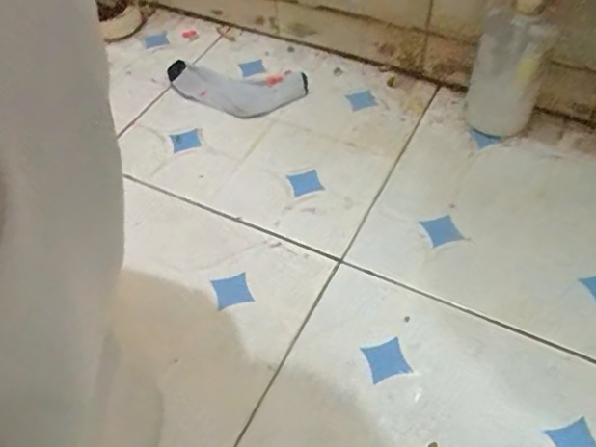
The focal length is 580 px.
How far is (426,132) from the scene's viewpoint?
2.117 ft

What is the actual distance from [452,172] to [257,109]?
0.765ft

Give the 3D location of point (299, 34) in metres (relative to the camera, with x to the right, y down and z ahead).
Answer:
(0.002, -0.249, 0.757)

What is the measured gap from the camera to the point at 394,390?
45.2cm

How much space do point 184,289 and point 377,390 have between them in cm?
19.1

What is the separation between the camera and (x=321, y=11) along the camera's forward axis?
2.346 feet

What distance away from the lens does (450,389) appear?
45.3 cm

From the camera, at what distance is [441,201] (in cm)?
57.8

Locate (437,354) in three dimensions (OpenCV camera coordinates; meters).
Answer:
(0.114, 0.108, 0.473)

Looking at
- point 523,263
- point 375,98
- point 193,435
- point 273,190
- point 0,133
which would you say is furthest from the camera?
point 375,98

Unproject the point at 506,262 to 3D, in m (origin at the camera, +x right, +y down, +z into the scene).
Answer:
(0.193, 0.036, 0.532)

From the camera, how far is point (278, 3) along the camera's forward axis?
2.456 feet

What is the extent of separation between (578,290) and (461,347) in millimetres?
122

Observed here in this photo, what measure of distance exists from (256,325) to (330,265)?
0.09 metres

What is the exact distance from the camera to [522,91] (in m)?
0.61

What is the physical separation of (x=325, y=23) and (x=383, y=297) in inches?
15.15

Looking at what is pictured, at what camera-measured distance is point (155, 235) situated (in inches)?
21.65

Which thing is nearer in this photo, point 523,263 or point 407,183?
point 523,263

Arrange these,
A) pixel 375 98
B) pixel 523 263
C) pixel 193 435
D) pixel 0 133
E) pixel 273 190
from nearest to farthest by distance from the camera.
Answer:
pixel 0 133
pixel 193 435
pixel 523 263
pixel 273 190
pixel 375 98

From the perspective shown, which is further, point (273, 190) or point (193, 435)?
point (273, 190)

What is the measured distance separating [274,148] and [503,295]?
0.938 ft

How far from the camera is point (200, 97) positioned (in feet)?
2.28

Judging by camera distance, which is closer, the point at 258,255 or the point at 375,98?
the point at 258,255
